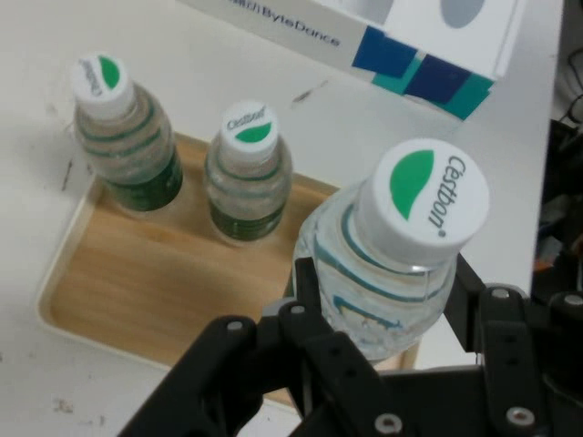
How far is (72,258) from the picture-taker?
455 millimetres

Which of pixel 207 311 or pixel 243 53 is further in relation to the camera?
pixel 243 53

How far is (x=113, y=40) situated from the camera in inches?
20.34

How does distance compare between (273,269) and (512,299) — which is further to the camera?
(273,269)

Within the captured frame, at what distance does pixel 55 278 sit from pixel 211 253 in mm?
125

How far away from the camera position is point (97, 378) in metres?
0.436

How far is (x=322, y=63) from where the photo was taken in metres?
0.539

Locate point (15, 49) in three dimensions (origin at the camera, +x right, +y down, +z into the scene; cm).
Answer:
(-25.1, -15.3, 50.3)

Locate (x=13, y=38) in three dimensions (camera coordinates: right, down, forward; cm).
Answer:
(-25.3, -16.3, 50.6)

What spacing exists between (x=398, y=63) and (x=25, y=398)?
0.415 meters

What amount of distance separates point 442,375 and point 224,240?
1.178 feet

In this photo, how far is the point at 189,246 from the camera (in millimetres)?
471

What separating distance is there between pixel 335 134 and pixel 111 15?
239 mm

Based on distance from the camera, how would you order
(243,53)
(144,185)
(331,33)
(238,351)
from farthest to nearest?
(243,53) → (331,33) → (144,185) → (238,351)

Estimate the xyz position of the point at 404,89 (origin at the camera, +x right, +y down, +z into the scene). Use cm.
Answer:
(10.8, -12.3, 53.1)

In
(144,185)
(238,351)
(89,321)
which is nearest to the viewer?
(238,351)

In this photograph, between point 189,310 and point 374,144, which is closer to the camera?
point 189,310

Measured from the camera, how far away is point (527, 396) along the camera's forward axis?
0.332 ft

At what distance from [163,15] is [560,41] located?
3.524 ft

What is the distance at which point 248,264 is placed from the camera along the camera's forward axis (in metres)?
0.473

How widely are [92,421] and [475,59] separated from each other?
1.405 feet

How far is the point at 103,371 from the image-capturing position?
0.438 meters

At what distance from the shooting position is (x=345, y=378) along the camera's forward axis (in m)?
0.108
